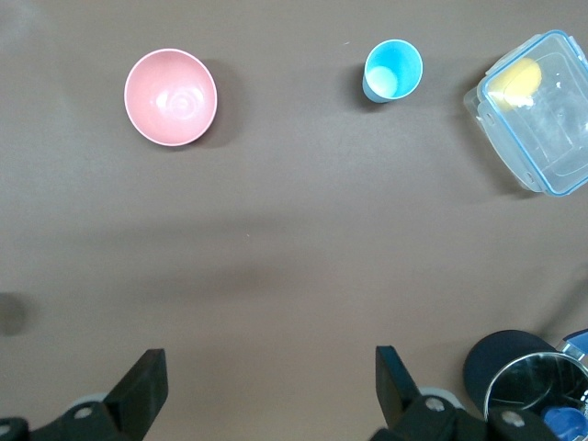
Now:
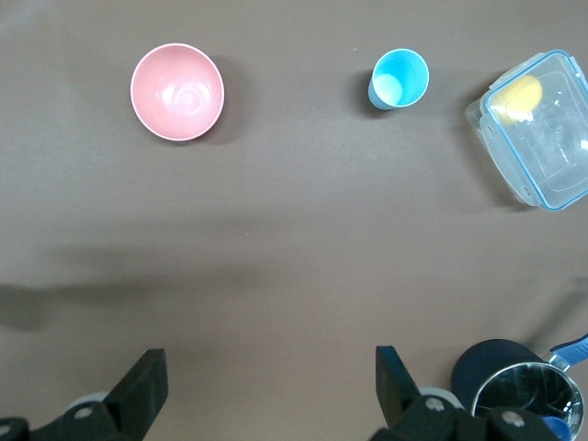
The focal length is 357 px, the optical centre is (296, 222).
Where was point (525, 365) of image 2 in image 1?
[537, 355]
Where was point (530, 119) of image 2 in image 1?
[530, 104]
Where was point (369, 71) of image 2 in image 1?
[362, 64]
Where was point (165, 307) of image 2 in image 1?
[172, 312]
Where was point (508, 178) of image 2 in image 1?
[510, 165]
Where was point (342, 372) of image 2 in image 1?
[351, 370]
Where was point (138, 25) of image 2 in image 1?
[129, 33]
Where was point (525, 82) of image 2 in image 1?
[522, 65]
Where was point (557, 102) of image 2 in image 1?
[558, 84]
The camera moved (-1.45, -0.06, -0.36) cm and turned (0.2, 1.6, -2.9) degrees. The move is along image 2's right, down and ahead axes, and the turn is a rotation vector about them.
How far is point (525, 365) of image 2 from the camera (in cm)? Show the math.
Same point in image 1: (537, 355)
Lens distortion: small
Without the rotation = (537, 355) rotated by (-0.2, -1.6, 2.9) degrees = (516, 366)
Disparity in x = 516 − 525 = -9 px, too small to triangulate
Depth ≈ 53.0 cm
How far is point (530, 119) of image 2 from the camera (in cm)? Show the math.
Same point in image 1: (530, 104)
Lens distortion: small
Without the rotation = (530, 104) rotated by (-0.2, -1.6, 2.9) degrees = (521, 119)
Disparity in x = 521 − 530 = -9 px, too small to triangulate
Depth ≈ 50.8 cm
